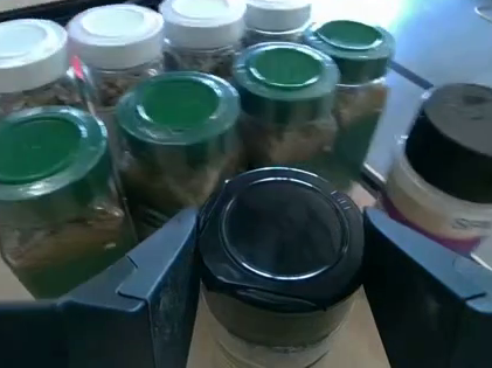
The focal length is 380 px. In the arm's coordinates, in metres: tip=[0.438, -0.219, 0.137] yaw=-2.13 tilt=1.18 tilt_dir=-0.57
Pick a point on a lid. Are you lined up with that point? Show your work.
Lid: pixel (281, 181)
Going straight down, the gripper lands at: (281, 225)
Error right in the image ≈ -0.001 m
Error up in the image ≈ 0.004 m
Image right, in the arm's axes = (cos(yaw), sin(yaw)) = (cos(-2.13), sin(-2.13)) = (-0.531, -0.848)
Image up, in the arm's axes = (-sin(yaw), cos(yaw)) = (0.848, -0.531)
Move = error right * image right + error up * image up = -0.001 * (-0.531, -0.848) + 0.004 * (0.848, -0.531) = (0.004, -0.001) m
Target = tip + move = (0.438, -0.219) + (0.004, -0.001) = (0.442, -0.220) m
Length of the move = sqrt(0.004^2 + (-0.001)^2) = 0.004 m
Lined up (within 0.02 m)? 0.004 < 0.02, so yes
